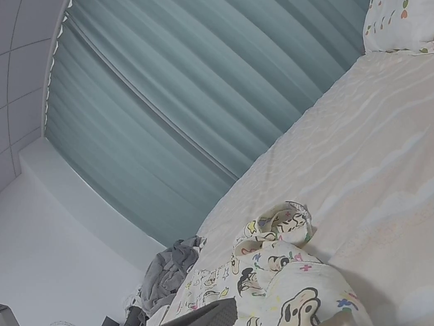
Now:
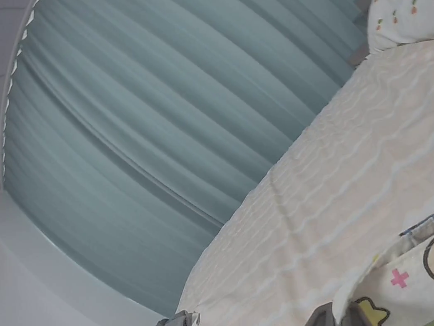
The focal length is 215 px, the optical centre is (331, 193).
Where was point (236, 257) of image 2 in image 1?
[237, 199]
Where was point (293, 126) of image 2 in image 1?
[304, 103]
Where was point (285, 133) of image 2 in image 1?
[297, 108]
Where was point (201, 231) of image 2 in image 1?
[221, 182]
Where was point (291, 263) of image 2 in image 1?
[258, 197]
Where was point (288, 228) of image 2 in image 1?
[265, 179]
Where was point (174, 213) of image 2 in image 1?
[200, 165]
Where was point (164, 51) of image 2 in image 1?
[200, 31]
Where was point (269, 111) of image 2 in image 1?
[285, 89]
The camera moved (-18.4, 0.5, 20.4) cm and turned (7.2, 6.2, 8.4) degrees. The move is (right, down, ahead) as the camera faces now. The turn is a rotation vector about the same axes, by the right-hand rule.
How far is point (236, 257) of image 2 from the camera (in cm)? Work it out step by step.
Match in image 1: (237, 199)
Lens distortion: too large to triangulate
Depth by eye: about 58.8 cm
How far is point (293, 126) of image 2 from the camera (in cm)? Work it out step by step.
Match in image 1: (304, 103)
Lens distortion: too large to triangulate
Depth by eye: about 121.5 cm
